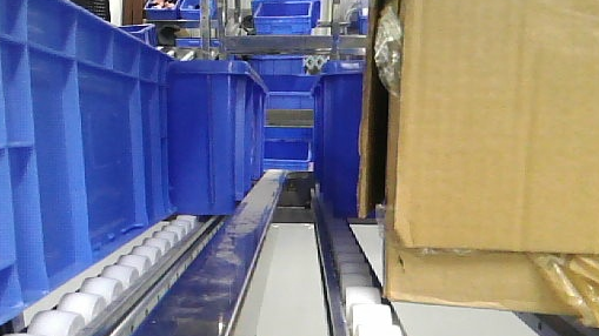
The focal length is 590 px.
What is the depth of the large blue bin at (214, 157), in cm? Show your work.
Physical span ≈ 16.4 cm
Opposite edges: (213, 213), (218, 62)
Apparent span = √((218 − 213)² + (213 − 62)²) = 151 px
Distance from the camera = focal length × physical span ÷ apparent span = 590 × 16.4 ÷ 151 = 64.1 cm
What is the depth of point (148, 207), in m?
0.534
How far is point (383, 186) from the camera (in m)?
0.401
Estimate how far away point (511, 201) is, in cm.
30.6
